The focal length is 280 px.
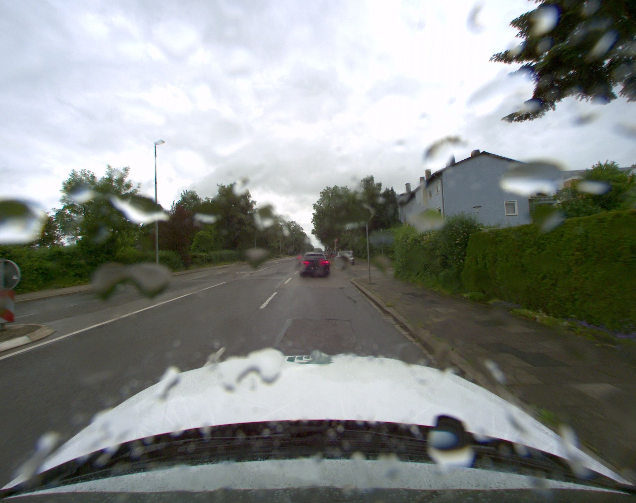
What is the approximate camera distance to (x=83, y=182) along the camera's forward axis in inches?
626

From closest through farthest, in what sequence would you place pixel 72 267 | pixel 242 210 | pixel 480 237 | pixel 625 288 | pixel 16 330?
pixel 625 288, pixel 16 330, pixel 480 237, pixel 72 267, pixel 242 210

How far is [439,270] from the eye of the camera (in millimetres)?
9579

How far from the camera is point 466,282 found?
26.1ft

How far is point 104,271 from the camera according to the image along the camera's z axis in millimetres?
17162

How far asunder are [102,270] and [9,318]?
46.7 feet

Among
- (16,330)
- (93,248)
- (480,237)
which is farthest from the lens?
(93,248)

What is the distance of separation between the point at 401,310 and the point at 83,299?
22.9 ft

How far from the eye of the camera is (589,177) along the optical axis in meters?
25.5

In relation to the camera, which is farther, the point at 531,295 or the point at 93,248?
the point at 93,248

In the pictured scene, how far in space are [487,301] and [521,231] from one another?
173cm

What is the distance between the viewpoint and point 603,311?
4.32 metres

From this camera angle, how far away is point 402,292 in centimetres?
882

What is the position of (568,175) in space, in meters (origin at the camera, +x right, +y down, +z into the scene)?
(50.75, -15.20, 59.11)

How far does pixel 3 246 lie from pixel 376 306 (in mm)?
15650

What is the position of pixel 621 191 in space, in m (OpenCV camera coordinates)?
(26.87, -5.28, 26.05)

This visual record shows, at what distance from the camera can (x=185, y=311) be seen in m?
6.89

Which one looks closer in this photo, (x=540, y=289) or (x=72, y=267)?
(x=540, y=289)

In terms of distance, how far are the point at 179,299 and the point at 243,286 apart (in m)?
3.22

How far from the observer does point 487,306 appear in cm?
651

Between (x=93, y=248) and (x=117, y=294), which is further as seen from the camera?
(x=93, y=248)

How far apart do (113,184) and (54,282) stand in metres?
15.9

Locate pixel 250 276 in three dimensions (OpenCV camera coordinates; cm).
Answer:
(-414, 148, 1682)
